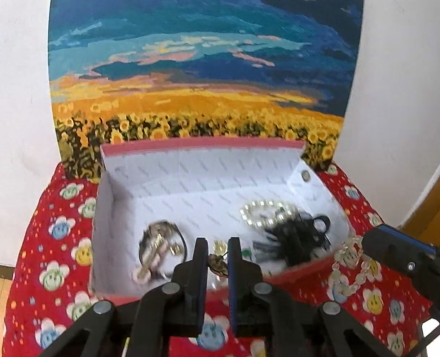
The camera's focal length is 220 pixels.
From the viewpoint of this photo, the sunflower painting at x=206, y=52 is 0.253 meters away.
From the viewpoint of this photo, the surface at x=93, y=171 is 0.302 meters away.
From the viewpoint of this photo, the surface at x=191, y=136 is 0.313 meters away.
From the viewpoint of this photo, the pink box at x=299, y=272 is 0.188 meters away.
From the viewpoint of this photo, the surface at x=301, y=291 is 0.206 meters away.
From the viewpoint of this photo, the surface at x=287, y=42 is 0.261 meters away.
